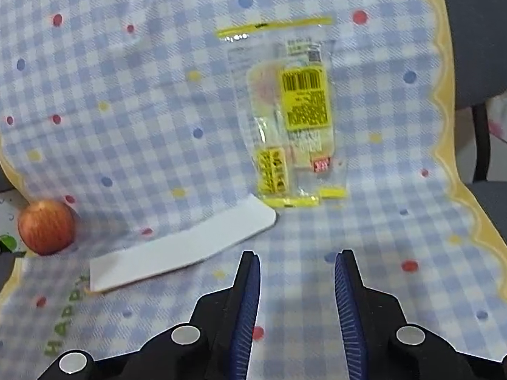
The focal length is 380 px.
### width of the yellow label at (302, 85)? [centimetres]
roughly 4.9 cm

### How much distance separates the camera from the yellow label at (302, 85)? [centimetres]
The camera is 38.3 cm from the yellow label at (302, 85).

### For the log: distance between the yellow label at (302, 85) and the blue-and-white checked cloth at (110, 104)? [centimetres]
Around 21.2 cm, point to point.

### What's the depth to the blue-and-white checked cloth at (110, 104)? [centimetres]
37.2 cm.

